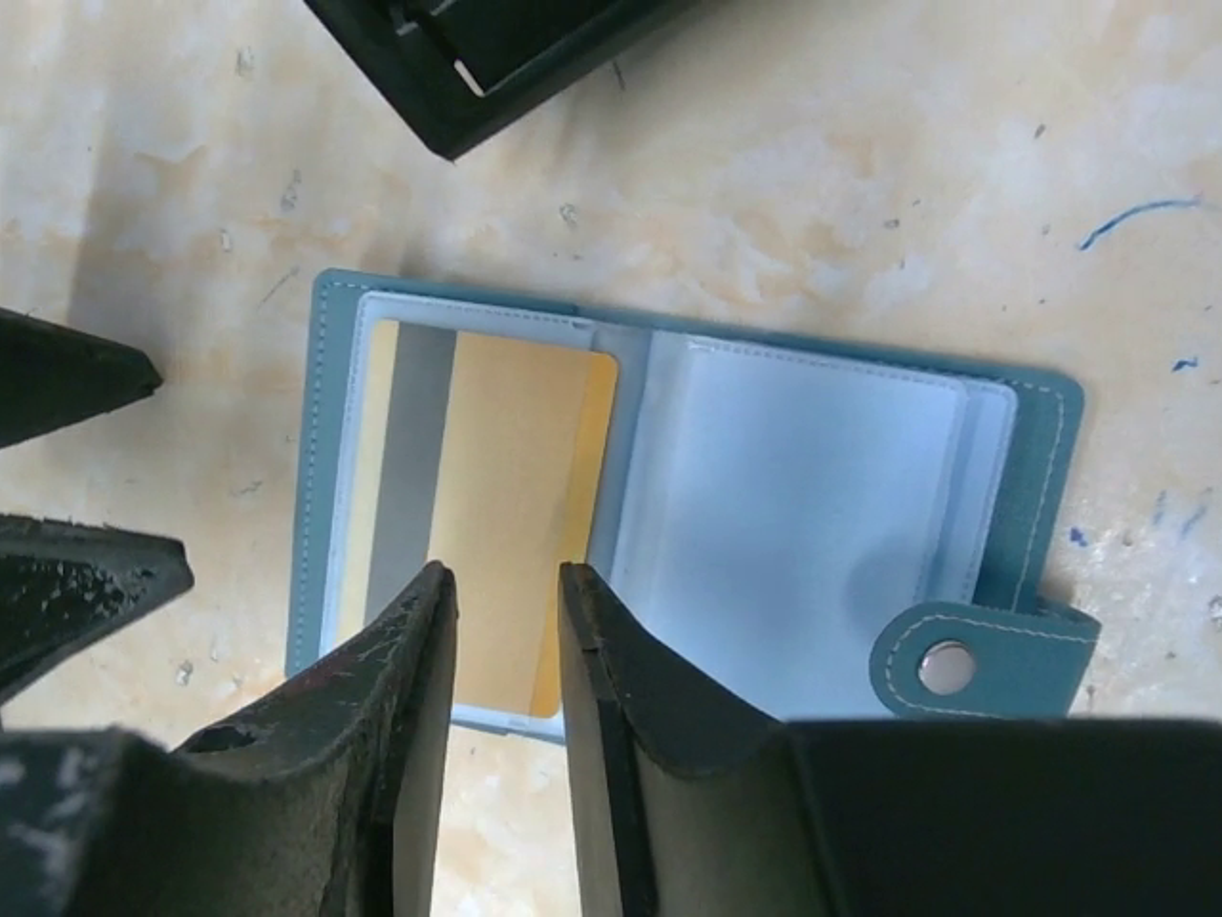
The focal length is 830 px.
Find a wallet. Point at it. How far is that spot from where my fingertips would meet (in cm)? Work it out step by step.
Where the fingertips would meet: pixel (509, 578), depth ≈ 14.9 cm
Wallet: pixel (802, 486), depth ≈ 15.9 cm
Ahead = object depth − fingertip depth = 15.9 − 14.9 = 1.0 cm
Right of the fingertips ≈ 5.6 cm
Down from the fingertips ≈ -1.6 cm
Distance = √(ahead² + right² + down²) = √(1.0² + 5.6² + (-1.6)²) = 5.9 cm
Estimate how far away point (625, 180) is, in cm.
18.2
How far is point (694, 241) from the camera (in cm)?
17.8
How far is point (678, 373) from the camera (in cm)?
17.1
